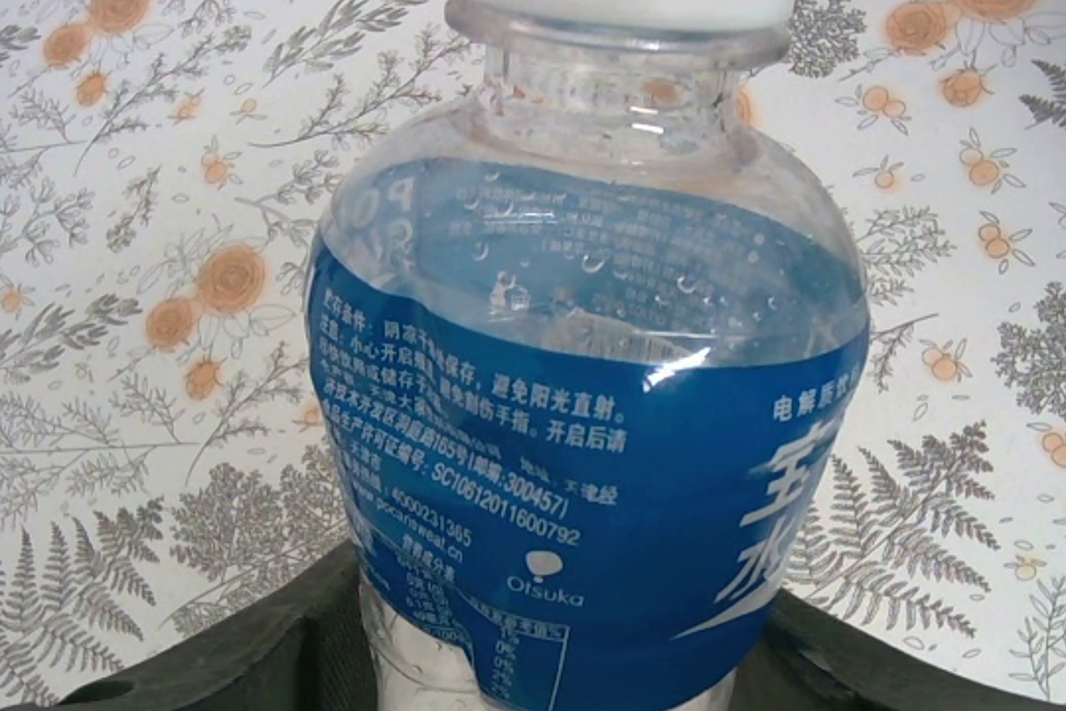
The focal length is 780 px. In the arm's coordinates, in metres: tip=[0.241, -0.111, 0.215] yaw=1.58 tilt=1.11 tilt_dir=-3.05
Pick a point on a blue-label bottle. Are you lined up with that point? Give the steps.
Blue-label bottle: at (583, 431)
Going straight down, the gripper lands at: (541, 547)
Gap right in the picture ≈ 0.017 m
Gap up in the picture ≈ 0.003 m
Picture right, in the arm's axes = (cos(yaw), sin(yaw)) = (cos(1.58), sin(1.58)) = (-0.009, 1.000)
Picture up, in the arm's axes = (-sin(yaw), cos(yaw)) = (-1.000, -0.009)
Move = gap right * picture right + gap up * picture up = 0.017 * (-0.009, 1.000) + 0.003 * (-1.000, -0.009) = (-0.003, 0.017) m
Target = tip + move = (0.241, -0.111) + (-0.003, 0.017) = (0.238, -0.094) m
Distance to move = sqrt((-0.003)^2 + 0.017^2) = 0.017 m
Lined up (within 0.02 m)? 0.017 < 0.02, so yes
